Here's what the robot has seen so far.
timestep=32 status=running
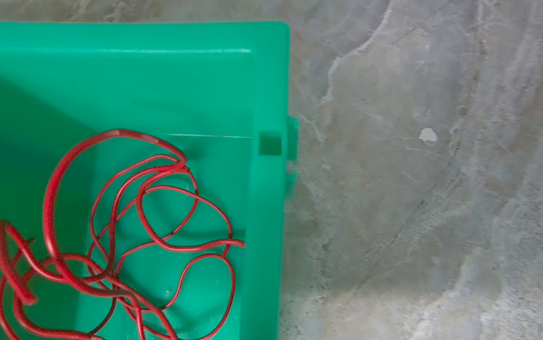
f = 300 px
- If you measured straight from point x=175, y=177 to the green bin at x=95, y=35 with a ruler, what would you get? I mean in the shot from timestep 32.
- 7.5 centimeters or so.
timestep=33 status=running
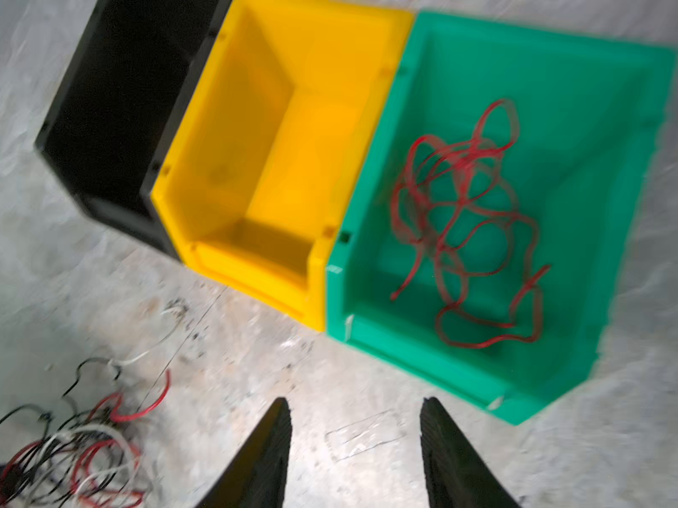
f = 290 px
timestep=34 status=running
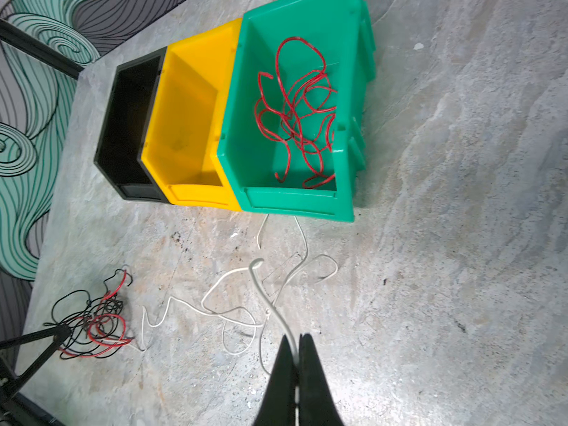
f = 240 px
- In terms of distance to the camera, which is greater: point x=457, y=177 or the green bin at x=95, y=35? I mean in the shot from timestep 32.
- Point x=457, y=177 is the farther one.
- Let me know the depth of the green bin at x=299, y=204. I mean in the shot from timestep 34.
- It's roughly 21.8 centimeters from the lens.
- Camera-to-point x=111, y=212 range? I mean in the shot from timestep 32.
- Roughly 15.7 centimeters.
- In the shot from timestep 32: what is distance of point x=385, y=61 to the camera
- 17.1 centimeters, roughly.
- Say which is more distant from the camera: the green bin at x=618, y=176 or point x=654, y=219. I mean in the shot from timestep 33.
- The farther one is point x=654, y=219.
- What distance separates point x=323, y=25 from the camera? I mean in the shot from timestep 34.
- Somewhere near 21.2 centimeters.
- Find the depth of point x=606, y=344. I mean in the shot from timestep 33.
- Its depth is about 17.0 centimeters.
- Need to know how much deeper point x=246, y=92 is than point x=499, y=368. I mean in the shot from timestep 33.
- Close to 5.8 centimeters.
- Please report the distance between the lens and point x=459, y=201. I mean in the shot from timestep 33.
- Around 19.7 centimeters.
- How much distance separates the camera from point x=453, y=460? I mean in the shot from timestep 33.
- 6.7 centimeters.
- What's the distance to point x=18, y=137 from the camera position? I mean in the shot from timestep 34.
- Looks like 61.1 centimeters.
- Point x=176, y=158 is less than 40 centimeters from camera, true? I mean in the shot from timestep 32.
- Yep.
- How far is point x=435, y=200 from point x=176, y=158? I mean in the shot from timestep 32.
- About 13.5 centimeters.
